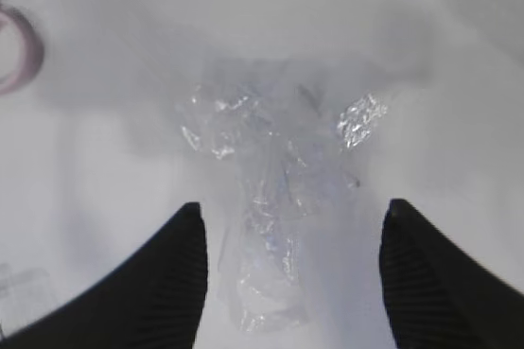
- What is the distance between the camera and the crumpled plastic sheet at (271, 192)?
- The depth is 7.5 inches.
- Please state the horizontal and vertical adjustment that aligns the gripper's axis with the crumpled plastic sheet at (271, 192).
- It's 0.3 inches to the left and 1.4 inches down.
